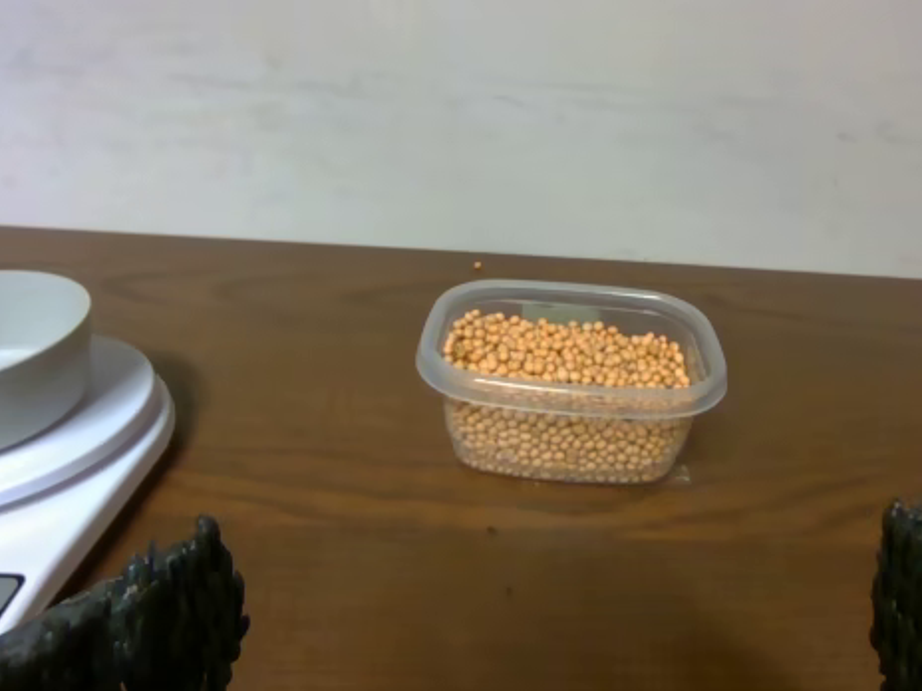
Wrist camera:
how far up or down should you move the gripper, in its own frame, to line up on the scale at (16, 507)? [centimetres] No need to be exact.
Down: 11 centimetres
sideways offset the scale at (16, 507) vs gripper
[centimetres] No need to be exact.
Left: 23 centimetres
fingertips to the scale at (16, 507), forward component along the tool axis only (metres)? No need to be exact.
0.16 metres
